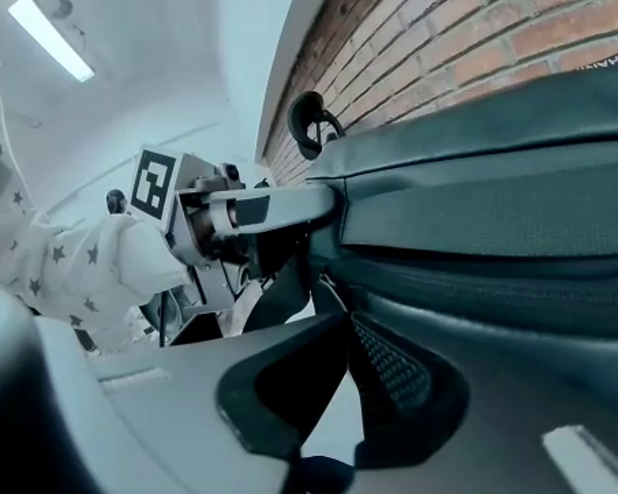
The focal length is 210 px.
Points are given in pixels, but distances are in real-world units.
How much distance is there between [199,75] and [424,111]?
3.136 m

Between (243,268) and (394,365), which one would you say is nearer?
(394,365)

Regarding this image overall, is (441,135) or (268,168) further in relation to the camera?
(268,168)

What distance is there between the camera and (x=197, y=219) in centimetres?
16.0

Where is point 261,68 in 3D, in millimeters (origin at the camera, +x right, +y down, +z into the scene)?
(-272, -829, 776)

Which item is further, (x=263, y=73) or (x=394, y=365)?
(x=263, y=73)

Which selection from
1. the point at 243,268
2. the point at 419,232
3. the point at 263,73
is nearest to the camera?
the point at 419,232

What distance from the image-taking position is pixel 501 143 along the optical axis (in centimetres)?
5.3

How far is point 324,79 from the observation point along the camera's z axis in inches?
24.47

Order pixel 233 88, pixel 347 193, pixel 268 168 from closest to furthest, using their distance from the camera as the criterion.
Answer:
1. pixel 347 193
2. pixel 233 88
3. pixel 268 168

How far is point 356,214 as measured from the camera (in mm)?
132

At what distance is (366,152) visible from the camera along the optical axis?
0.427ft

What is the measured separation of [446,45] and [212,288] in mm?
528

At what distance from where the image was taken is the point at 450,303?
3.70 inches

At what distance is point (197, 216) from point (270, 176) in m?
2.509

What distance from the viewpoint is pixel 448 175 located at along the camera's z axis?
77 mm

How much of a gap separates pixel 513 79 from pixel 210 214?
1.487 feet

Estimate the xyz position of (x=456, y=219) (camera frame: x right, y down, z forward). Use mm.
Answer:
(62, -10, 72)

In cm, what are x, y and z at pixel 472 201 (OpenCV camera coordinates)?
(6.7, -1.7, 6.6)

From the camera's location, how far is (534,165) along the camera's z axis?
0.141 ft

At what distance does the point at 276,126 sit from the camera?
1428 mm

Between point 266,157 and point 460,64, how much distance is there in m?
2.345

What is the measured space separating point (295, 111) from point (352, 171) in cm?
43.5
